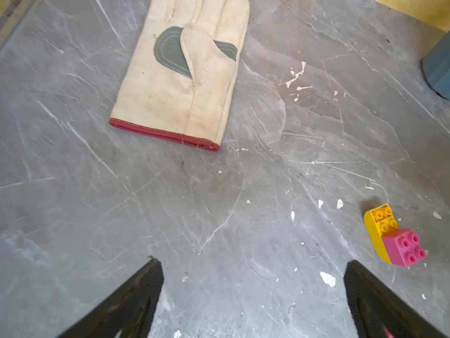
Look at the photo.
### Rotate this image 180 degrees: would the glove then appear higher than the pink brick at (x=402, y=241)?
no

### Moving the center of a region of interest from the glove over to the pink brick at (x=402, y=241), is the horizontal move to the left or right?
right

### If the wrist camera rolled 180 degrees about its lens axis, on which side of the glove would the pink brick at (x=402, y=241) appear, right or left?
left

